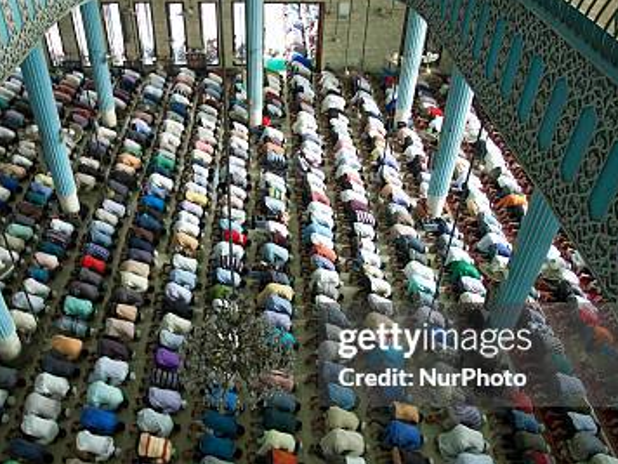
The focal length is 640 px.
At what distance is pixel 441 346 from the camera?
9.40 meters

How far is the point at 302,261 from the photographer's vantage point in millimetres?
10840

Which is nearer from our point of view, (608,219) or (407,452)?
(608,219)

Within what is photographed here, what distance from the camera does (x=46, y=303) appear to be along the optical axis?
9.23 meters

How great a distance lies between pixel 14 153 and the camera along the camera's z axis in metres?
11.9

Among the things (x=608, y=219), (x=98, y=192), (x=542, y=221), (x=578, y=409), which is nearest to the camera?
(x=608, y=219)

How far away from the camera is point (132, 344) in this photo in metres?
9.03

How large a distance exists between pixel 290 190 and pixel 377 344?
4.09m

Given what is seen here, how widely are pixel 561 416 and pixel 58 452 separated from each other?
6.42 m

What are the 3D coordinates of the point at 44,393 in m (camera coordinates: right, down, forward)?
(-3.44, 2.10, 7.88)

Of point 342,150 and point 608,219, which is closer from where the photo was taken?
point 608,219

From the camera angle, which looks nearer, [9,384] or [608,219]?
[608,219]

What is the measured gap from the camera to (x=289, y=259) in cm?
1064

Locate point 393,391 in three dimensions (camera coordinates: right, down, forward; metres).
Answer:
(1.11, 2.16, 8.83)

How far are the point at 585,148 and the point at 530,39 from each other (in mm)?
1351

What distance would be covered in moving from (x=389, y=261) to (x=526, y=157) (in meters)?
5.21

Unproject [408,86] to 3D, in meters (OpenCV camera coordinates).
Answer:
(2.01, -3.01, 13.58)

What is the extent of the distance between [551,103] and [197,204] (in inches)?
277

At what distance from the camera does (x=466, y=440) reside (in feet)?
26.4

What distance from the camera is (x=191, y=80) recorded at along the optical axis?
14815 mm

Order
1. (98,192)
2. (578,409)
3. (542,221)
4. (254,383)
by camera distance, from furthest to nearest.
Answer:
(98,192) > (578,409) > (542,221) > (254,383)

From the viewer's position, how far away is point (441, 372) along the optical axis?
9037mm

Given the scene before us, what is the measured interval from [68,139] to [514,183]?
8.36 metres
